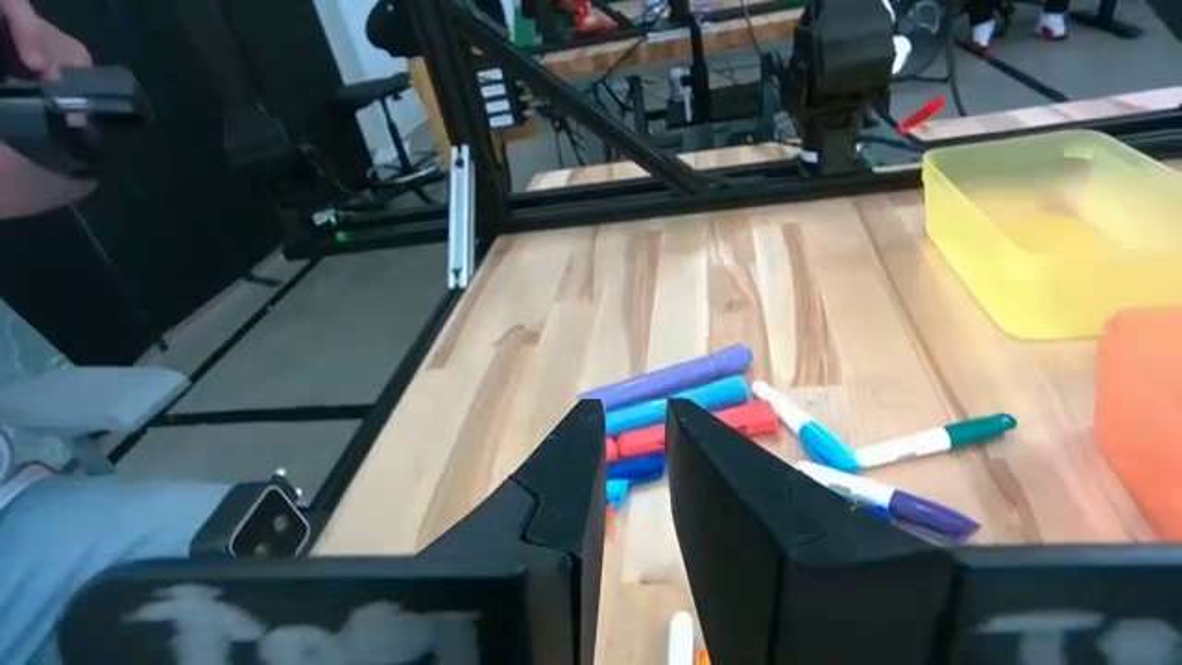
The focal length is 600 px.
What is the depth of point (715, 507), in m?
0.081
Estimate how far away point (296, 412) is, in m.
2.021
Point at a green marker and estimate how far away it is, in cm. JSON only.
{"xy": [974, 431], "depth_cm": 31.9}
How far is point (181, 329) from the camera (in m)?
2.796
